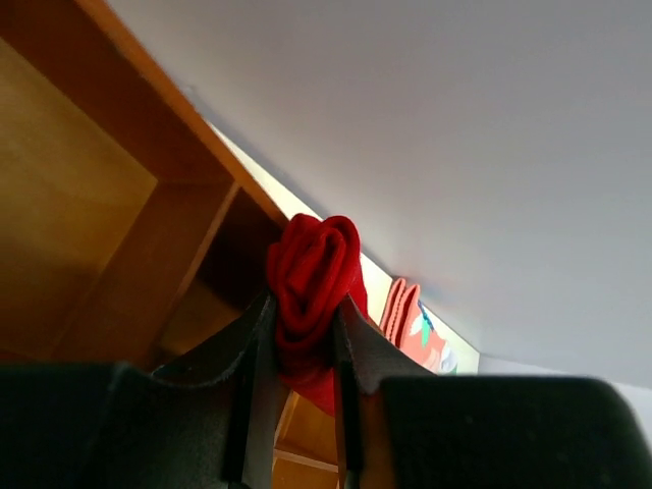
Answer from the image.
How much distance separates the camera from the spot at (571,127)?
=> Approximately 15.1cm
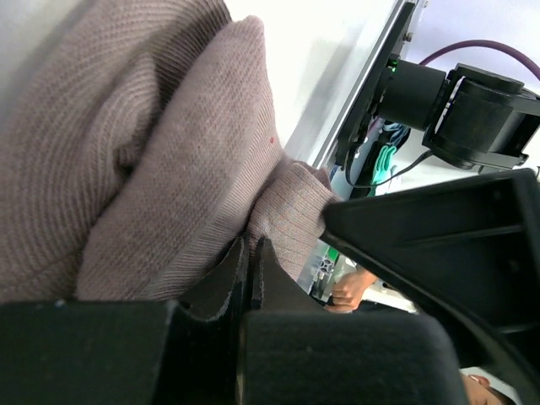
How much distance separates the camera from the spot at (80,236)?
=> Approximately 7.4cm
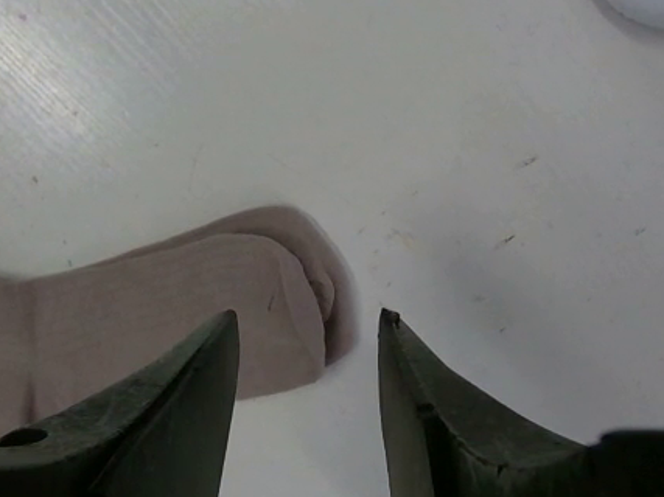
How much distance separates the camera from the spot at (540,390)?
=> Approximately 29.8cm
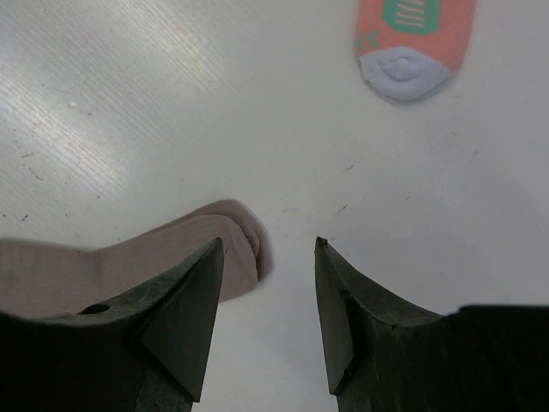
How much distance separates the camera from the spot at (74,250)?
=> Approximately 29.5cm
